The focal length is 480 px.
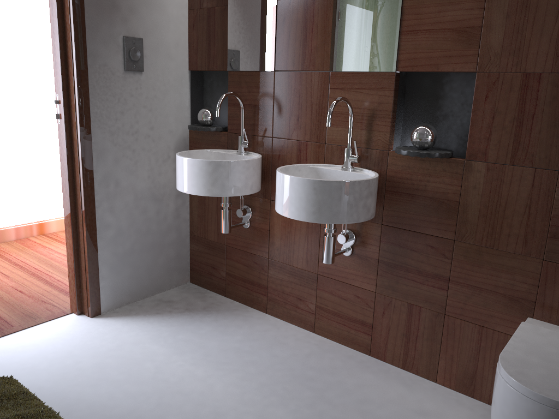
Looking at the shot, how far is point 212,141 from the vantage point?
2.68m

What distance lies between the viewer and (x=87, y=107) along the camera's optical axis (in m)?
2.29

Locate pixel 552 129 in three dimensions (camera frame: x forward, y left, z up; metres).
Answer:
(1.63, -0.92, 0.27)

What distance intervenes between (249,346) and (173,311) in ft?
1.81

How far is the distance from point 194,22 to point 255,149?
0.79 metres

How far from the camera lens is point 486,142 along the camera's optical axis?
5.80 ft

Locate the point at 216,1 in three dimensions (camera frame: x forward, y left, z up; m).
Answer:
(2.49, 0.32, 1.07)

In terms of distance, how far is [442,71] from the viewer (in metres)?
1.84

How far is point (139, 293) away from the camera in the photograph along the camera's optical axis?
8.93ft

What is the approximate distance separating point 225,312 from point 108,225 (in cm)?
77

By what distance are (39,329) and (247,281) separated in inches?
41.7

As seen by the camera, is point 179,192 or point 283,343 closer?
point 283,343

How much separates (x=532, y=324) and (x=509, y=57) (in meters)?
0.92

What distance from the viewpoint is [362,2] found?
1980 millimetres

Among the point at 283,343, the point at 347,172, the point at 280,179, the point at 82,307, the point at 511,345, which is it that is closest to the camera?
the point at 511,345

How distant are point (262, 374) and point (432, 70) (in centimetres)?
142

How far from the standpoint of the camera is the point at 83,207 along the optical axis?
7.79 feet

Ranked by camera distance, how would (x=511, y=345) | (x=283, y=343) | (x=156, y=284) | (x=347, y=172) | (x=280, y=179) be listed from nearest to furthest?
(x=511, y=345), (x=280, y=179), (x=347, y=172), (x=283, y=343), (x=156, y=284)

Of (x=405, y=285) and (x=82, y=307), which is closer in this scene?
(x=405, y=285)

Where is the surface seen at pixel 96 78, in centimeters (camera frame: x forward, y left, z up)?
(230, 87, 62)

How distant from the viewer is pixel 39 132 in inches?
145

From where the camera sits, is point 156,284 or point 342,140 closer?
point 342,140

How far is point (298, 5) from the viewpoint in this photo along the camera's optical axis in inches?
85.8
